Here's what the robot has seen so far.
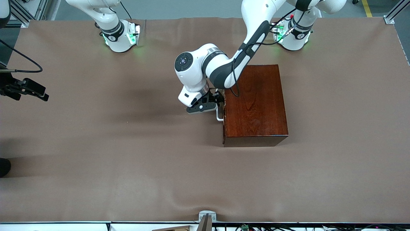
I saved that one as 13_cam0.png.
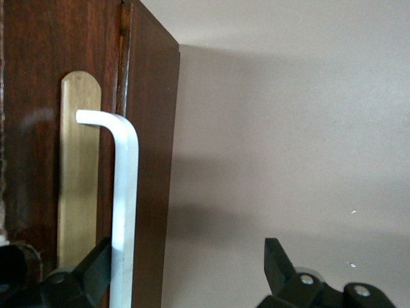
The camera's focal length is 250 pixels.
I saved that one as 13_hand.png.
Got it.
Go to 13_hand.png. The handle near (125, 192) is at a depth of 133 millimetres.
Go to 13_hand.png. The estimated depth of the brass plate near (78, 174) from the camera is 141 millimetres.
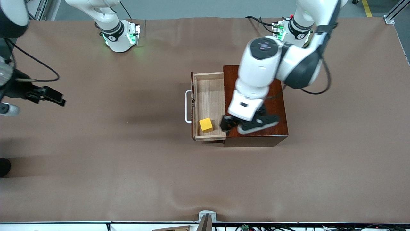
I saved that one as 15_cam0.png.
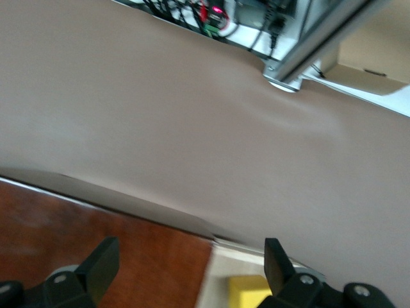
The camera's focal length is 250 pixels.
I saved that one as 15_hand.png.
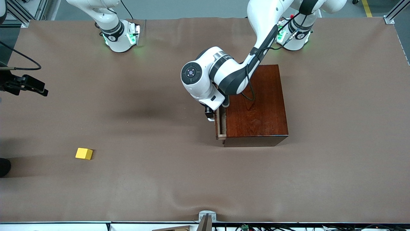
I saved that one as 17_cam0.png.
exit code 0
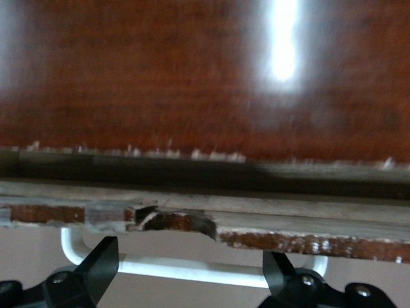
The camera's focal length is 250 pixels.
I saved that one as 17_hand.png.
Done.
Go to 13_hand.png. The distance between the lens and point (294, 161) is 254 millimetres.
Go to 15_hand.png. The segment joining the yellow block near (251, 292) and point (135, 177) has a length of 275 millimetres.
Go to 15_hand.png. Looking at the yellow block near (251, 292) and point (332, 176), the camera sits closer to the yellow block near (251, 292).
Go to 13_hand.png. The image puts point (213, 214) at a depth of 279 millimetres.
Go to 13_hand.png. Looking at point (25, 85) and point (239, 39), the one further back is point (239, 39).
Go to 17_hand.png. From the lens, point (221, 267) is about 163 millimetres away.
